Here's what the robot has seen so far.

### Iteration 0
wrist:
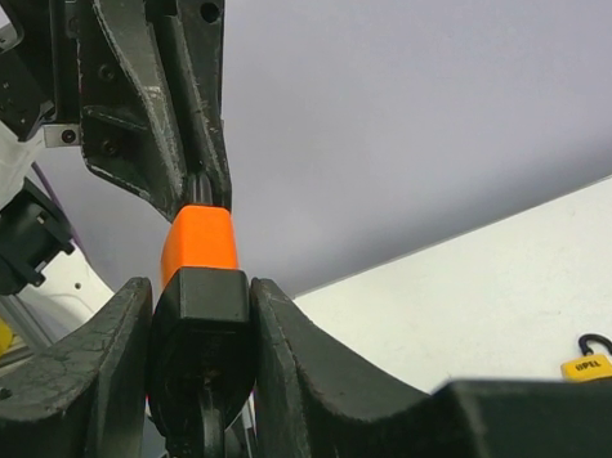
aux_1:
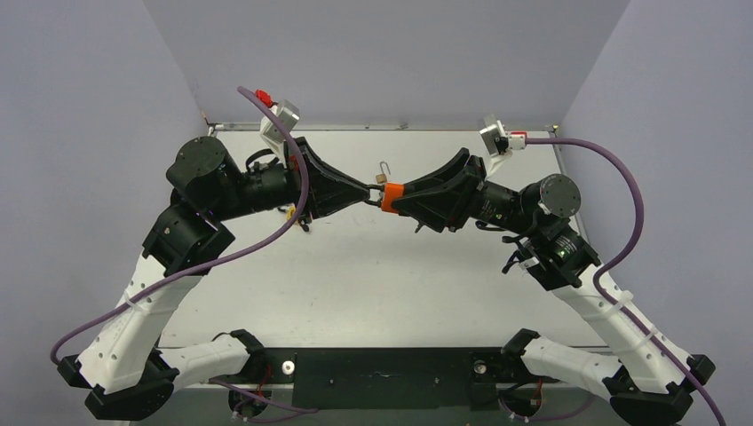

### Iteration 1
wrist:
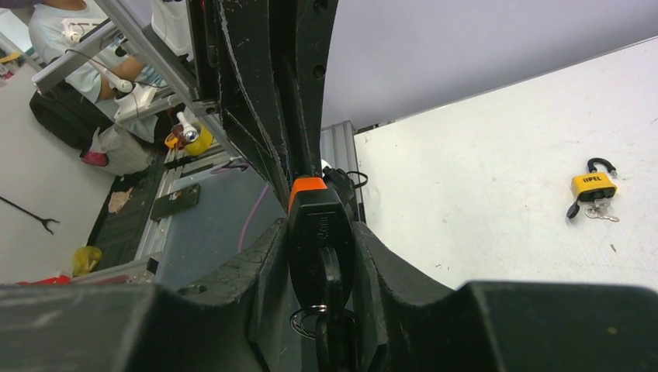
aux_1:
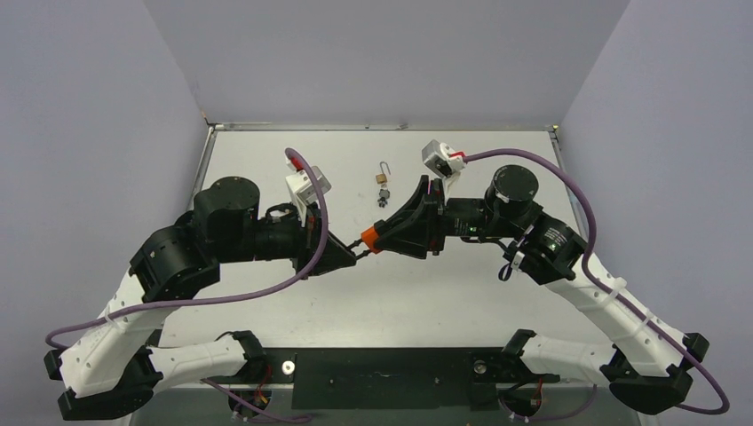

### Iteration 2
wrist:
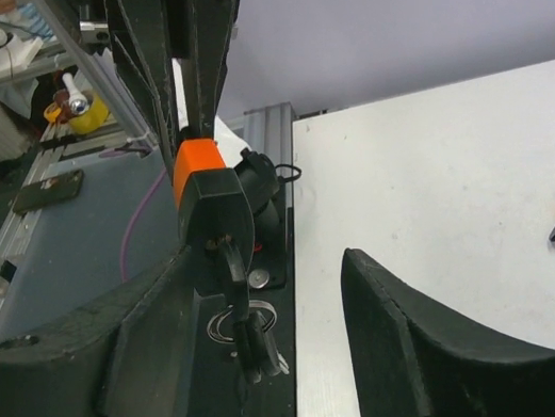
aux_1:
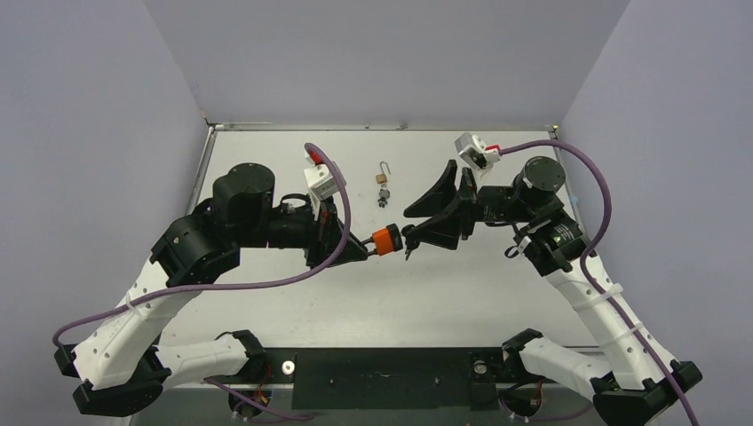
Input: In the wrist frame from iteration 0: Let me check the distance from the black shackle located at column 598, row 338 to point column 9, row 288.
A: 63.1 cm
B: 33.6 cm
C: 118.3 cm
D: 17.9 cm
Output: A
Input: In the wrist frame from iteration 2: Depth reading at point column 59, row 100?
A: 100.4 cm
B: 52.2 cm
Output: A
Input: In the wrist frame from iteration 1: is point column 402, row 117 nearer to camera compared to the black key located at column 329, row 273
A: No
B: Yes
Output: A
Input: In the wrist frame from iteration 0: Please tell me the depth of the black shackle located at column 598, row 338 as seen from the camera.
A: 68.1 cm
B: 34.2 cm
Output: A
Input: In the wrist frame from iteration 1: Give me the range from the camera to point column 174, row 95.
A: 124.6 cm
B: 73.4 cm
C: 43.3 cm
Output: A
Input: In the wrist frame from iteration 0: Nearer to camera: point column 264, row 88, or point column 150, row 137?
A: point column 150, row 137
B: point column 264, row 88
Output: A
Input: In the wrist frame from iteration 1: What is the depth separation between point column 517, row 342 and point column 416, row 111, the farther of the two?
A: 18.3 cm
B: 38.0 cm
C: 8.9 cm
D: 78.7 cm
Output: D
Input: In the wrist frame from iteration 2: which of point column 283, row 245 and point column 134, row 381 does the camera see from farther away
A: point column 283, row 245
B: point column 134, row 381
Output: A
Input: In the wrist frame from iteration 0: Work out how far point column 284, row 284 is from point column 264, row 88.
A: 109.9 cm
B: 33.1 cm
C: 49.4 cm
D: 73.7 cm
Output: B
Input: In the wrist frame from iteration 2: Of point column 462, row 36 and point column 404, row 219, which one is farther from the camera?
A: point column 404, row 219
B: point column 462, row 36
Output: B
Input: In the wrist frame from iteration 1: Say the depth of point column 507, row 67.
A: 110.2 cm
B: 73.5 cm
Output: B
